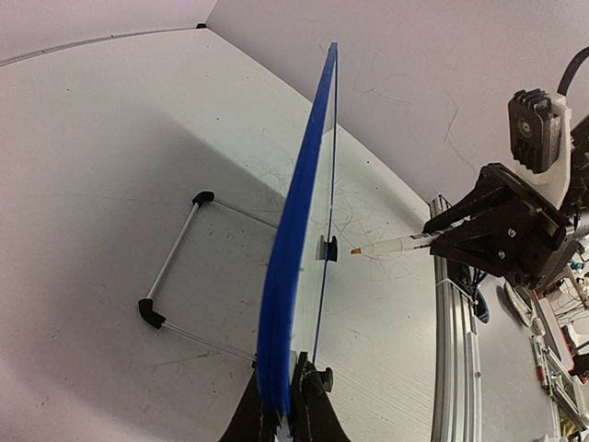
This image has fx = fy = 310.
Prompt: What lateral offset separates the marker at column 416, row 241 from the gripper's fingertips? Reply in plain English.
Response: Something like 8.9 centimeters to the right.

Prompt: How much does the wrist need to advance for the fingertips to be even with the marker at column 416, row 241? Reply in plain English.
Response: Around 11.3 centimeters forward.

